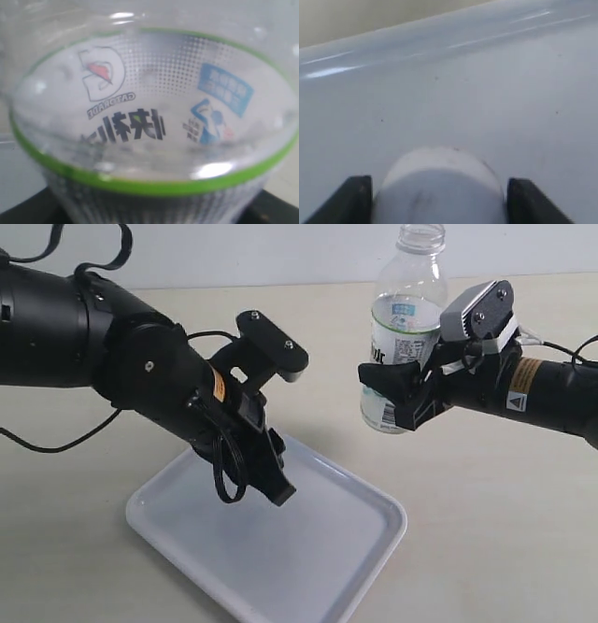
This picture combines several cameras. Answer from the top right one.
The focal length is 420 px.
sensor-to-surface at [454, 28] distance (mm)	196
est. distance the surface at [441, 90] to the surface at [405, 203] (mm)	96
depth of the surface at [405, 203] (mm)	106
the surface at [417, 177] camera distance (mm)	107
